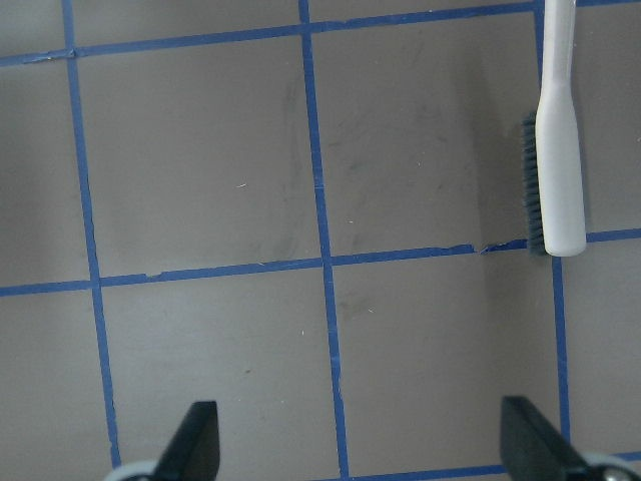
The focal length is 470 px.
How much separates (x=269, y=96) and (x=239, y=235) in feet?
0.48

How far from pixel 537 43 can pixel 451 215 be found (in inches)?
7.60

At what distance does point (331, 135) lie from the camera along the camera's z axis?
0.48 metres

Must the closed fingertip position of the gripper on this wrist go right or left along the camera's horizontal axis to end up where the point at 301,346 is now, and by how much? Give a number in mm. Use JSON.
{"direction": "left", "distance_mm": 33}

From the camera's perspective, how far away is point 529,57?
0.47 meters

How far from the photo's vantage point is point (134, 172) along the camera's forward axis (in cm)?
48.3

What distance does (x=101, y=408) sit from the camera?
0.50 meters

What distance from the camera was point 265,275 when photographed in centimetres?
48.8

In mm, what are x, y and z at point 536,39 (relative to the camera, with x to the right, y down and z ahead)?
(216, -205, 468)

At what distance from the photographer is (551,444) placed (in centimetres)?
11.6

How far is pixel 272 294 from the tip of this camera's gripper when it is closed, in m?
0.34

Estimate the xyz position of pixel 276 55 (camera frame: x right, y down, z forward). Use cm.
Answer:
(-4.6, -19.0, 47.3)

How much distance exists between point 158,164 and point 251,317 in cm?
18.6

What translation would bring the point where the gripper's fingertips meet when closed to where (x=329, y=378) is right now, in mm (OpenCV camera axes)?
(-5, 87, 333)

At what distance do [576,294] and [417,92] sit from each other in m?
0.27

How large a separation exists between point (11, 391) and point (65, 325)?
0.10 metres

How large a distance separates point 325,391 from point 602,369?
11.55 inches

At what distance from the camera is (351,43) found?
0.47 m

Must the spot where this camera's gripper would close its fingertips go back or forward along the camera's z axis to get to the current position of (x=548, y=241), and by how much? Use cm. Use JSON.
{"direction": "forward", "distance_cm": 26.6}

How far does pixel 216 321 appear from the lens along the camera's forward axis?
492mm

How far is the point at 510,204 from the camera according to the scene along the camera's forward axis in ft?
1.57

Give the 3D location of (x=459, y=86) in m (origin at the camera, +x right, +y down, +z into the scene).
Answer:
(0.139, -0.158, 0.472)
